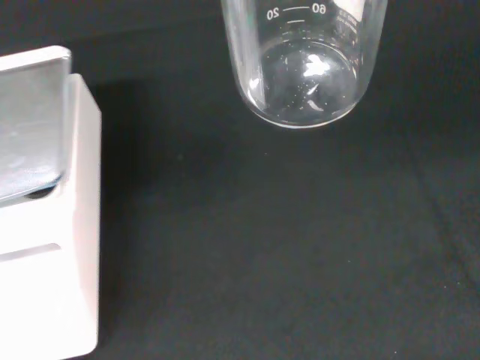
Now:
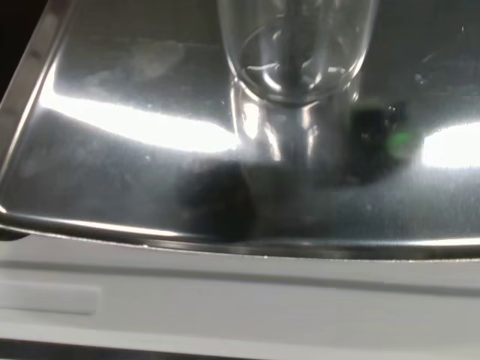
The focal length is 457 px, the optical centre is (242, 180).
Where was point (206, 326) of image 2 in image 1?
out of view
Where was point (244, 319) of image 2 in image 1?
out of view
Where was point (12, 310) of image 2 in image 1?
out of view
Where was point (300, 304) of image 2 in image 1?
out of view
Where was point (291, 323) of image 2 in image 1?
out of view
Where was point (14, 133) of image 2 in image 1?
out of view
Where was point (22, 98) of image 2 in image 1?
out of view
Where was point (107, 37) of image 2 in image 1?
out of view
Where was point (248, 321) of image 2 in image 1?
out of view
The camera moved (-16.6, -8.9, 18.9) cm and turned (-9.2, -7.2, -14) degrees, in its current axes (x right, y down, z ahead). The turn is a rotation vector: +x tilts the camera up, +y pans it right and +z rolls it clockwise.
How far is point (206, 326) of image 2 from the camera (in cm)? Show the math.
Same point in image 1: out of view, so can't triangulate
Depth by eye ≈ 13.1 cm
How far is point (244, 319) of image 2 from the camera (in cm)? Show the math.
Same point in image 1: out of view, so can't triangulate
Depth by eye ≈ 13.1 cm
